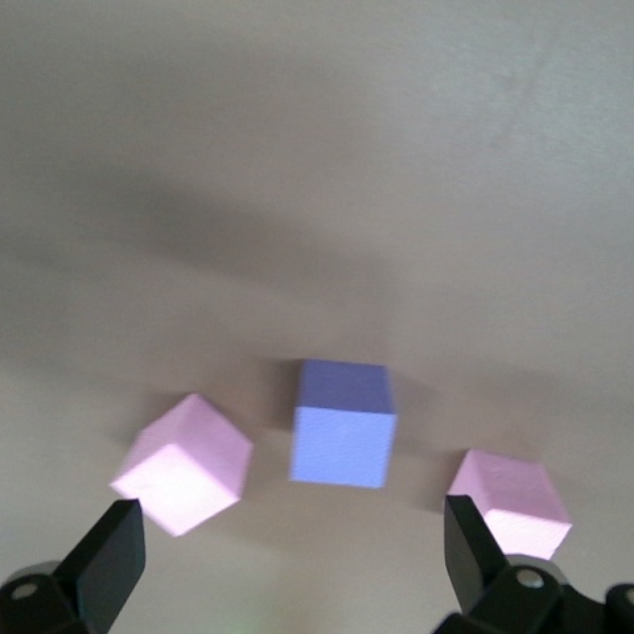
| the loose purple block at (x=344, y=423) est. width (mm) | 64 |
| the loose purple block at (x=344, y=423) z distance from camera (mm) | 321 |
